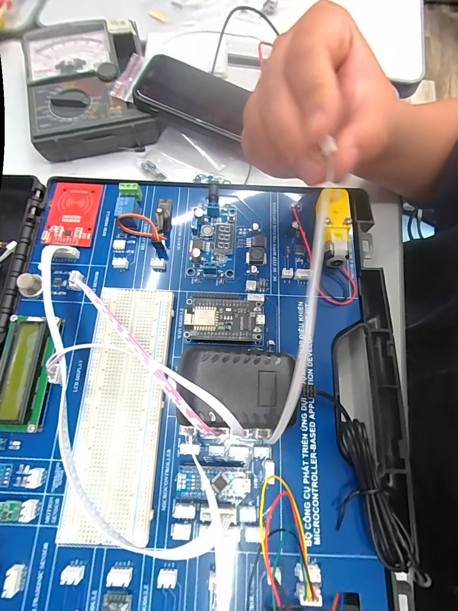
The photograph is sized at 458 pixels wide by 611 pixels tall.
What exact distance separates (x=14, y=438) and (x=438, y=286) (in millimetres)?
358

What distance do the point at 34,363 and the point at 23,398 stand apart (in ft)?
0.077

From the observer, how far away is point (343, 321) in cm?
24.0

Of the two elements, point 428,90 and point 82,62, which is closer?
point 82,62

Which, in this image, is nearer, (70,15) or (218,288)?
(218,288)

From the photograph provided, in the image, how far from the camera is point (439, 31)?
4.024ft

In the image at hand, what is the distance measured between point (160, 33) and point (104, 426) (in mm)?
464

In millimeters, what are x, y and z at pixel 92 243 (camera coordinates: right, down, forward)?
(-113, -52, 253)

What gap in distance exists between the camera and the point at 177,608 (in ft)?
0.608

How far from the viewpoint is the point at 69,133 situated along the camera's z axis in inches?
11.58

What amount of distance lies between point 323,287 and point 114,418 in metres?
0.183

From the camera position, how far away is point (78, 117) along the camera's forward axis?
29.6 centimetres

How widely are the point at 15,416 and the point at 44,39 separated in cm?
38.5

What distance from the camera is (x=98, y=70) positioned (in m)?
0.312

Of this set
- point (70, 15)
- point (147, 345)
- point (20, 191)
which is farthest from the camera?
point (70, 15)

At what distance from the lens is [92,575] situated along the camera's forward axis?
18.8 centimetres

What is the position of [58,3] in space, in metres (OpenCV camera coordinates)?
(-0.280, -0.496, 0.500)

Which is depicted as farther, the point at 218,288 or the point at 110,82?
the point at 110,82

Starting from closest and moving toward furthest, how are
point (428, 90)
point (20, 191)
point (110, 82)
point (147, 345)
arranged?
point (147, 345)
point (20, 191)
point (110, 82)
point (428, 90)

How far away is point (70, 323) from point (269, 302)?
0.156m

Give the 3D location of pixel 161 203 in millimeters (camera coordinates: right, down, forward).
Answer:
(-58, -89, 265)

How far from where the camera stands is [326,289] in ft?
0.813

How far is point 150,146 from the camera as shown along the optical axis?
327 mm
